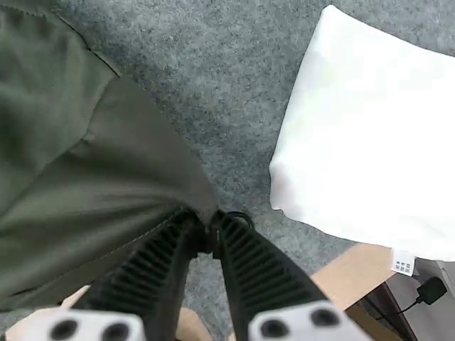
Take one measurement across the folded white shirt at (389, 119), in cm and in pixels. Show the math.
True span ≈ 14.7 cm
Opposite edges: (353, 240), (412, 45)
Span in the image = √((412 - 353)² + (240 - 45)²) = 204 px
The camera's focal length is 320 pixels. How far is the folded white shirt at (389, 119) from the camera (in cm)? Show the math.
Distance = focal length · true span / span in the image = 320 · 14.7 / 204 = 23.1 cm
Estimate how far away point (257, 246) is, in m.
0.104
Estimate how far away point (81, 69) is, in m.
0.190
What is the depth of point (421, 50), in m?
0.234
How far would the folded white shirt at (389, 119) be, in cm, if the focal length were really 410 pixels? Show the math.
Distance = focal length · true span / span in the image = 410 · 14.7 / 204 = 29.5 cm
